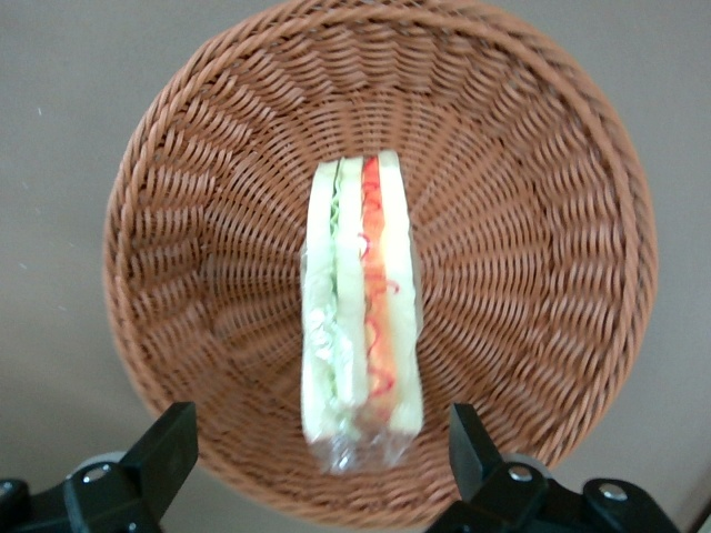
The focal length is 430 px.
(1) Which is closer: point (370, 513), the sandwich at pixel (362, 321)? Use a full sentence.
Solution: The nearer to the camera, of point (370, 513) and the sandwich at pixel (362, 321), is the sandwich at pixel (362, 321).
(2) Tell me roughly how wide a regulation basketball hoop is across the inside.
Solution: A regulation basketball hoop is about 45 cm (18 inches) across the inside.
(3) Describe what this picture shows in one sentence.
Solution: A sandwich in clear plastic wrap lies in a round, brown wicker basket, seen from above.
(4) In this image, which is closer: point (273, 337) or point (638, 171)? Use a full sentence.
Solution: Of point (273, 337) and point (638, 171), the one in front from the camera's view is point (638, 171).
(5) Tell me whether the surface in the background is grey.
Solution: Yes, it's grey.
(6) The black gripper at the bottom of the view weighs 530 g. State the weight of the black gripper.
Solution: 530 g
